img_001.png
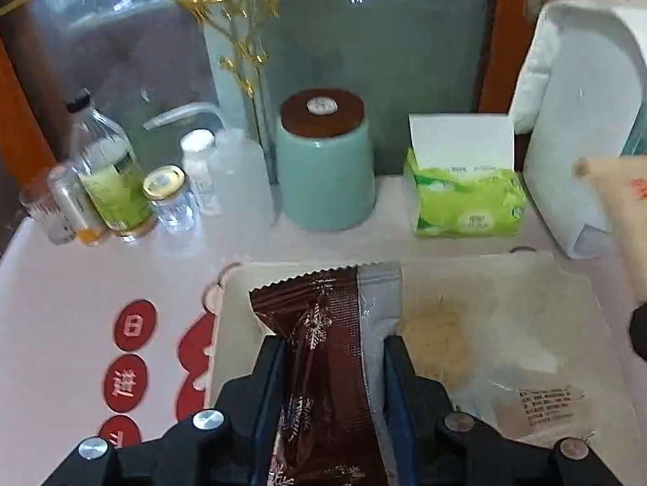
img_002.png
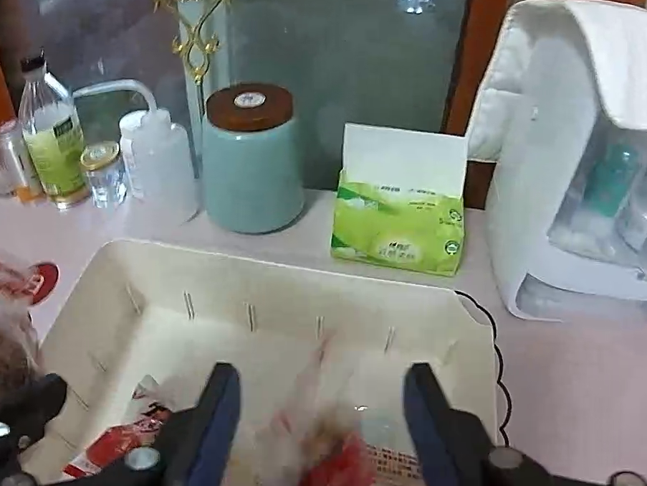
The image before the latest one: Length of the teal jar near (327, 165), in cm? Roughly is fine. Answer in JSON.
{"estimate_cm": 16}
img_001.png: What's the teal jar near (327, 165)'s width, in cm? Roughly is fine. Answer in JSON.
{"estimate_cm": 10}
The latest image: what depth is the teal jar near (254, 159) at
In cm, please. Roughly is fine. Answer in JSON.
{"estimate_cm": 40}
